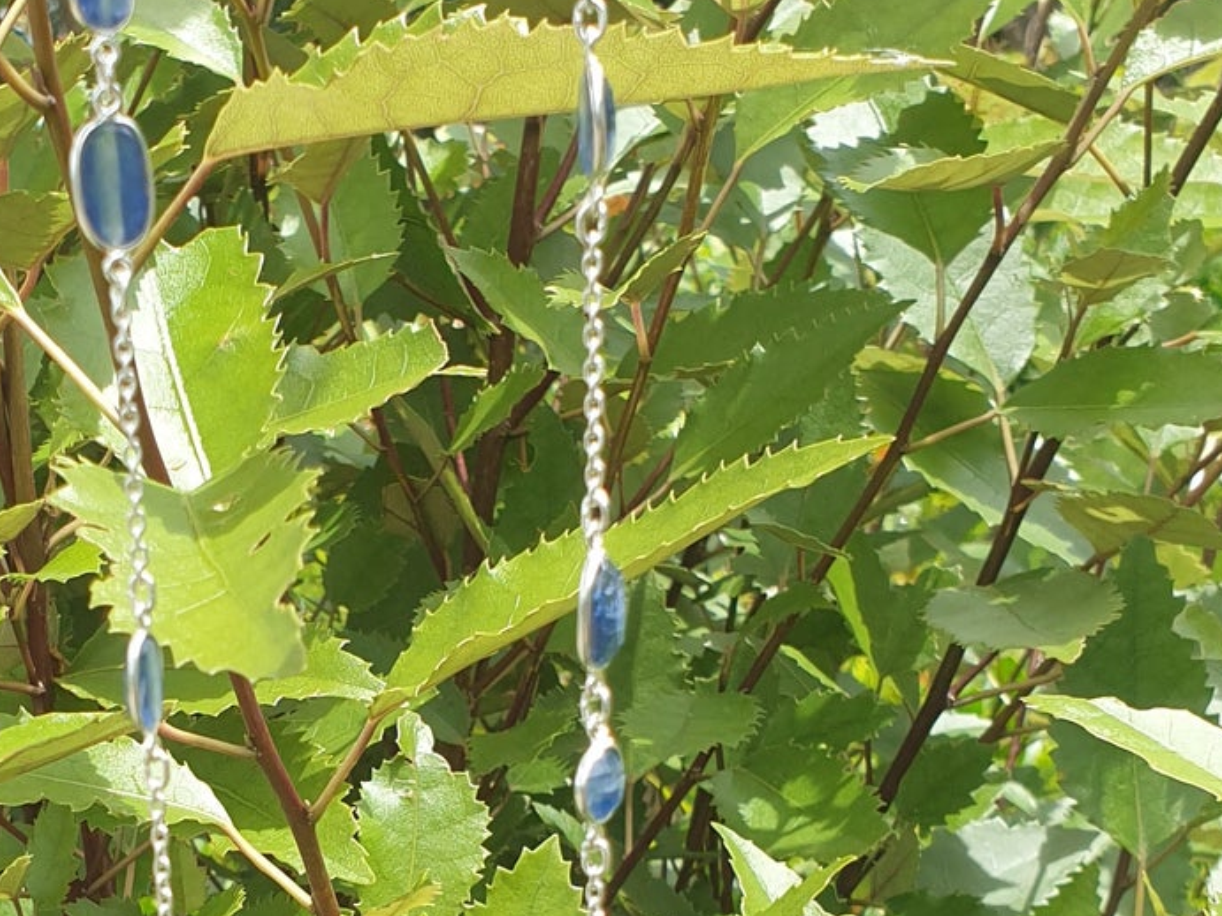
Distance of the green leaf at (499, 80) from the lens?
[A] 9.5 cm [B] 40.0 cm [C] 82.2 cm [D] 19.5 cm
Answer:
B
